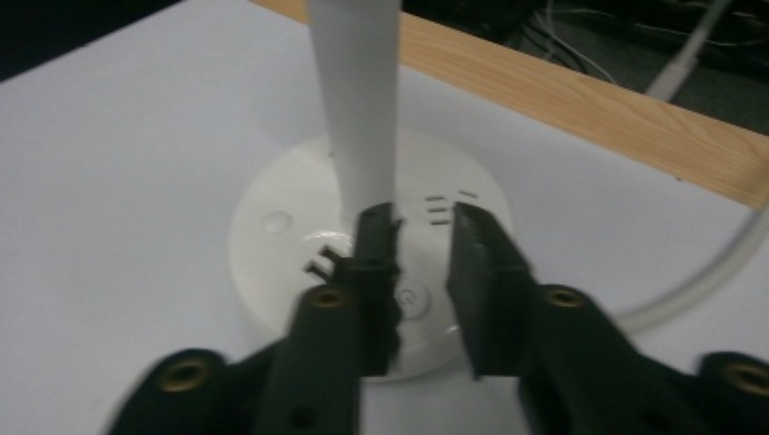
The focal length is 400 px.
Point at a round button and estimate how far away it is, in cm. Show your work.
Location: (412, 294)
Edges: (407, 283), (420, 315)
Span in pixels = sqrt((420 - 407)^2 + (315 - 283)^2) = 35 px
Actual span: about 1.2 cm
Depth = focal length * actual span / span in pixels = 400 * 1.2 / 35 = 13.7 cm
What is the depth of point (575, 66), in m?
1.387
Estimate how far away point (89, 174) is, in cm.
22.1
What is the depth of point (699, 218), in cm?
19.1
